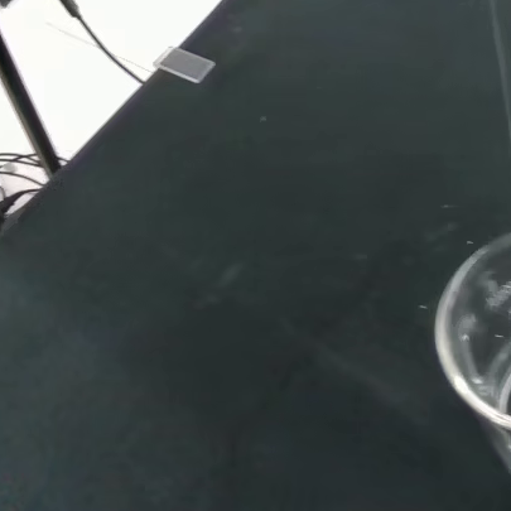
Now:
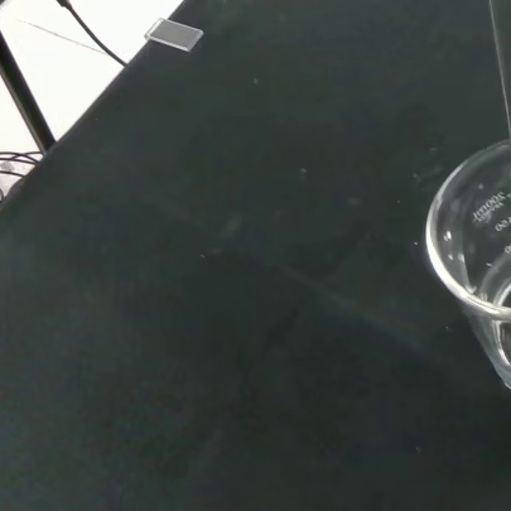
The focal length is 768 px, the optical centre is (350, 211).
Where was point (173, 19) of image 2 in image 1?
[184, 48]
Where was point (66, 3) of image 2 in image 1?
[76, 14]
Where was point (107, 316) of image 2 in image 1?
[99, 362]
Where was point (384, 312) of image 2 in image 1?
[386, 380]
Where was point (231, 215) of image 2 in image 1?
[231, 261]
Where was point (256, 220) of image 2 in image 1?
[257, 269]
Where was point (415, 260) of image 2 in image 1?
[421, 325]
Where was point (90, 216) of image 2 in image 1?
[86, 253]
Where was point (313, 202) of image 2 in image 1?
[317, 254]
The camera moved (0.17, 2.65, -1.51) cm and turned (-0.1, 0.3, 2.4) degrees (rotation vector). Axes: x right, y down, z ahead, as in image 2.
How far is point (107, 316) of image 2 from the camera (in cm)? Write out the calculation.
Same point in image 1: (99, 362)
Lens distortion: small
With the camera's turn undone = (99, 362) rotated by (0.1, -0.3, -2.4) degrees = (101, 371)
Parallax in y = 371 - 316 = 55 px
Pixels from centre = 371 - 211 = 160 px
Depth = (focal length * move down - pixels from centre * move ahead) / parallax = (768 * 2.65 - 160 * (-1.51)) / 55 = (2035.2 - (-241.6)) / 55 = 2276.8 / 55 = 41.4 cm
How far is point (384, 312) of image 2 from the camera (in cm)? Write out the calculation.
Same point in image 1: (386, 380)
Lens distortion: small
With the camera's turn undone = (386, 380) rotated by (0.1, -0.3, -2.4) degrees = (389, 377)
Parallax in y = 377 - 312 = 65 px
Pixels from centre = 377 - 211 = 166 px
Depth = (focal length * move down - pixels from centre * move ahead) / parallax = (768 * 2.65 - 166 * (-1.51)) / 65 = (2035.2 - (-250.66)) / 65 = 2285.86 / 65 = 35.2 cm
